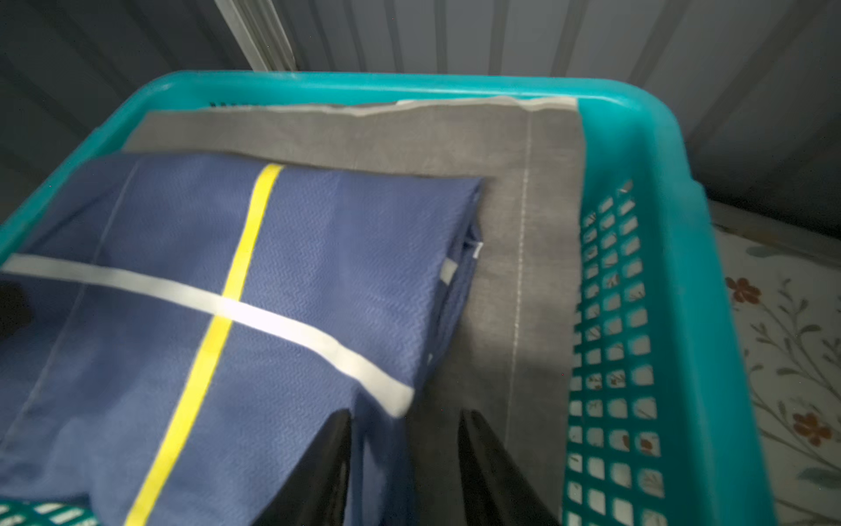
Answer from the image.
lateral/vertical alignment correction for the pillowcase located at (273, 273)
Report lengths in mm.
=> left 56 millimeters, up 31 millimeters
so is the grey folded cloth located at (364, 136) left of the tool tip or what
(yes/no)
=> yes
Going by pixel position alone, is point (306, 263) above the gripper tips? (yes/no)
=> yes
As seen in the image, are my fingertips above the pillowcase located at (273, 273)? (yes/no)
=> no
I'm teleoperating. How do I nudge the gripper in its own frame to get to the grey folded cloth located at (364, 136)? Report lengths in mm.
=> left 25 millimeters, up 74 millimeters, forward 93 millimeters
